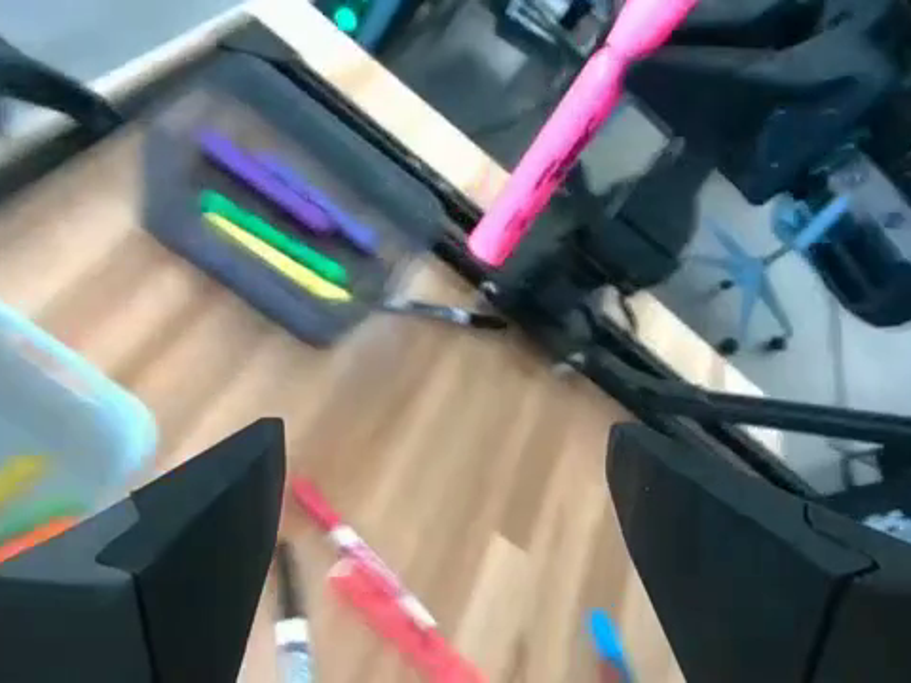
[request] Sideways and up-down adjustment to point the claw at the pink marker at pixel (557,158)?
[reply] 46 millimetres to the right and 44 millimetres up
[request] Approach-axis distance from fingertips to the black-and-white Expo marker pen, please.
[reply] Roughly 188 millimetres
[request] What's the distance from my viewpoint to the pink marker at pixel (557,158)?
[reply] Roughly 225 millimetres
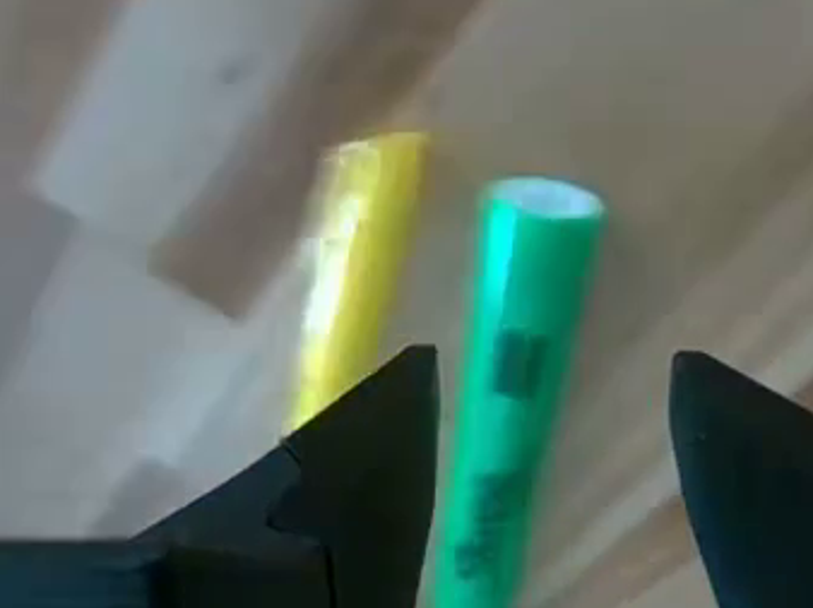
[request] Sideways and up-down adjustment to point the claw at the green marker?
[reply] 3 millimetres to the left and 21 millimetres up
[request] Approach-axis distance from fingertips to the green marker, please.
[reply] Roughly 16 millimetres
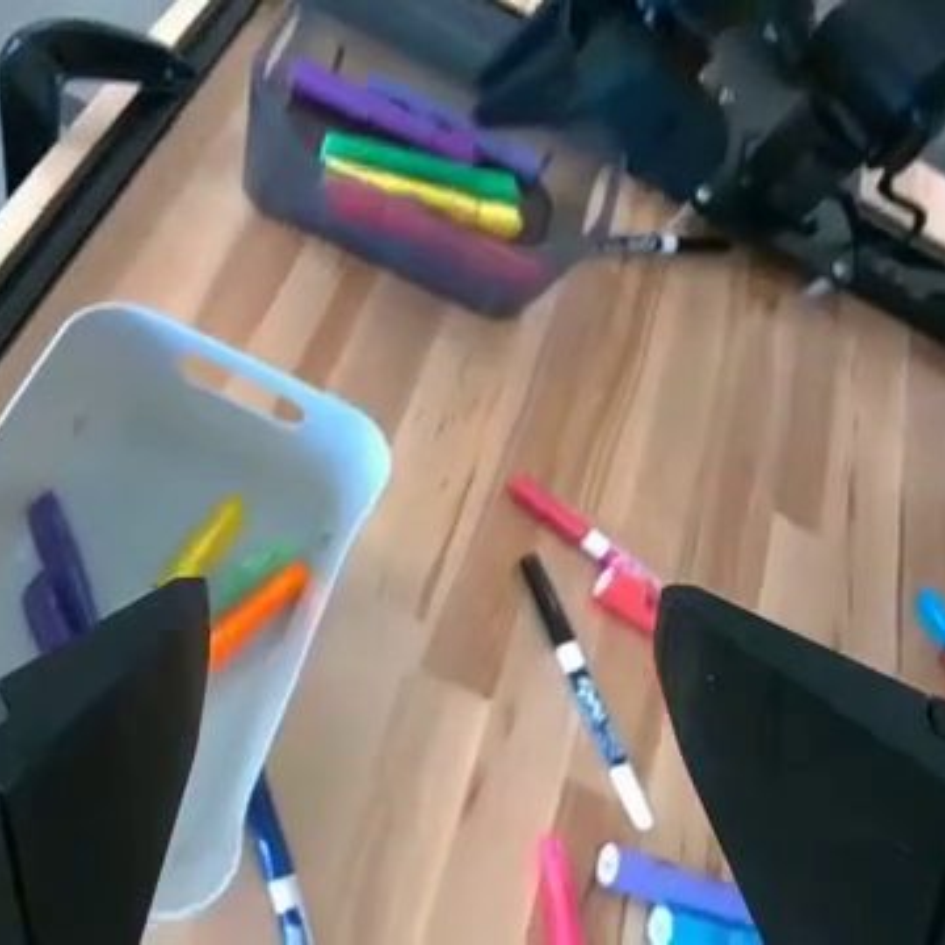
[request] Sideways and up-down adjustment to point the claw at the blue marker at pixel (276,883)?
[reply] 49 millimetres to the left and 207 millimetres down
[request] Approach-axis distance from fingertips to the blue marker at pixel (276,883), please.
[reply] Roughly 162 millimetres
